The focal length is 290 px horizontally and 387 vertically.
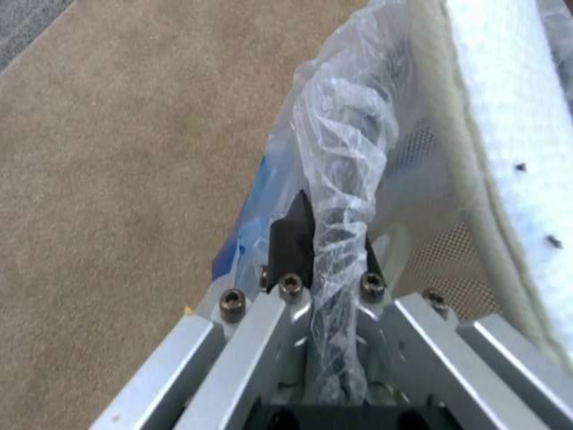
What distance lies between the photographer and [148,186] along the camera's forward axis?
1.418 ft

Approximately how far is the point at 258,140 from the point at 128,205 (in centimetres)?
21.5

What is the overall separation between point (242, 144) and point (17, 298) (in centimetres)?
33.3

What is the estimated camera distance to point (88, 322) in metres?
0.353

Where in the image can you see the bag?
(343, 150)

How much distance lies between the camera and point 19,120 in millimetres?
434

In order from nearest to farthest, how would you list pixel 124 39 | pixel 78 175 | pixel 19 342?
1. pixel 19 342
2. pixel 78 175
3. pixel 124 39

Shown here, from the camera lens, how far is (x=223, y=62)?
0.551 meters

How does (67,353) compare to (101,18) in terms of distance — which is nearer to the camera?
(67,353)

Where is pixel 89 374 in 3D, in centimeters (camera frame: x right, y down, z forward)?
(-22.8, 13.9, 33.4)

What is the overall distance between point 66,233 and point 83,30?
0.307 meters

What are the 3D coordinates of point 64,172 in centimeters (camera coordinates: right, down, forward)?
(-32.1, -4.6, 41.7)

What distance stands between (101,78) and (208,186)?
0.794 feet

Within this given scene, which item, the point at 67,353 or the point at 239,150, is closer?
the point at 67,353

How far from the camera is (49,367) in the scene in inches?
12.99

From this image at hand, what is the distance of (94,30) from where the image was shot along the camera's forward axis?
1.719 ft

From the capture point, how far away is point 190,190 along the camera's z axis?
441mm

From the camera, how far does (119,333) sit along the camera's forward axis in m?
0.355
